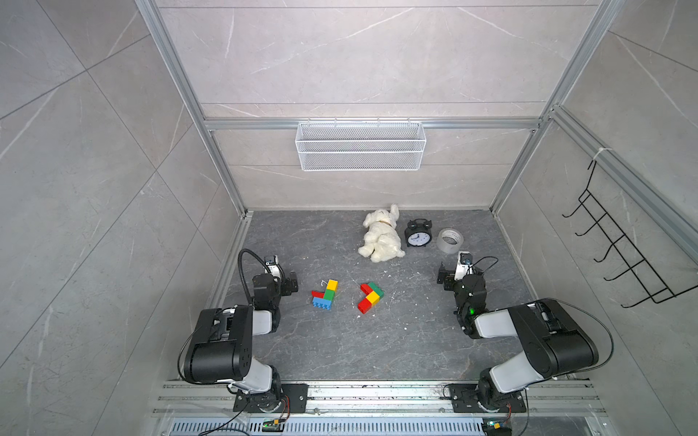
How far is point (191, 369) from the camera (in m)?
0.442
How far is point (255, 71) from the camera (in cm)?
82.1
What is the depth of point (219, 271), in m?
1.092
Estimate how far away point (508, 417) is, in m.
0.725
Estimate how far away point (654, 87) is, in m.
0.604
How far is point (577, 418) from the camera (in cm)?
73.6
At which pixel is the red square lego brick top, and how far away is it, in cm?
(365, 305), 91.3 cm
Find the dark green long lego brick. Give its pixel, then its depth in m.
(374, 288), 0.947 m
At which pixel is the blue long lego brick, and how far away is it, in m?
(319, 302), 0.915 m
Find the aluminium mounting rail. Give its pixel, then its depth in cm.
(561, 399), 76.5 cm
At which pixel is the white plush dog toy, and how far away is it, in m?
(382, 243), 0.988 m
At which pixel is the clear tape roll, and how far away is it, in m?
(449, 240), 1.113 m
